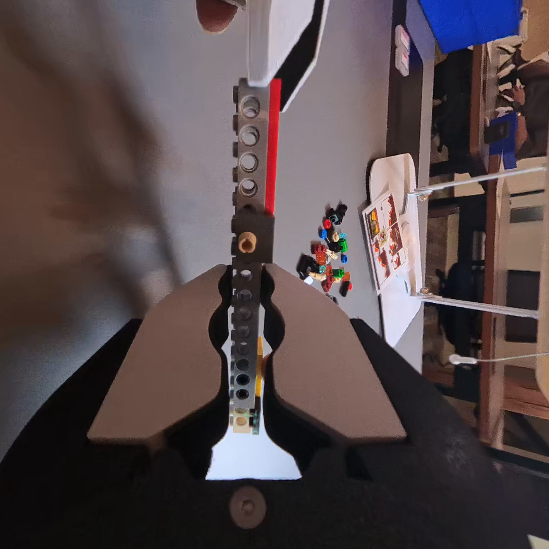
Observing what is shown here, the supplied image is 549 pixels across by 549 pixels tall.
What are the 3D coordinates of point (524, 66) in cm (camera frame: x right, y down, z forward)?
(135.8, -113.9, 191.8)

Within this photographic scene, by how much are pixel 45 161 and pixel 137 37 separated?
73mm

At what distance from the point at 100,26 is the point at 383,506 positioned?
0.593ft

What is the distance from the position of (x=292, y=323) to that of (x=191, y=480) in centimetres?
5.1

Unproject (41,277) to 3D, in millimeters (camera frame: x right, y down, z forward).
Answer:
(-87, 1, 108)

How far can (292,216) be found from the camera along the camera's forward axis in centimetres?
23.5

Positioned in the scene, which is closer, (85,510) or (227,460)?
(85,510)

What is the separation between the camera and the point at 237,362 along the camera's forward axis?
5.08 inches

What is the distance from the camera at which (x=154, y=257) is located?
0.145 meters

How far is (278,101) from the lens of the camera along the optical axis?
102 millimetres

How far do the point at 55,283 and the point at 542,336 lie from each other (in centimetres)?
39.5

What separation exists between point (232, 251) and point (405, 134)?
1.358 feet

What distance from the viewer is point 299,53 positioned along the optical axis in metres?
0.122

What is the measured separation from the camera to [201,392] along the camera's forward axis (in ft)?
0.230

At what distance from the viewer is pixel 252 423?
139 millimetres

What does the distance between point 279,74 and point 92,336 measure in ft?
0.422

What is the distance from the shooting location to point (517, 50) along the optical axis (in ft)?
6.156

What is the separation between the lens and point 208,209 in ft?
0.563

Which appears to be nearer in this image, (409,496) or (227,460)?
(409,496)

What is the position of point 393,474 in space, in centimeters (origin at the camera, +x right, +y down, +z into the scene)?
(2.1, 3.7, 5.8)
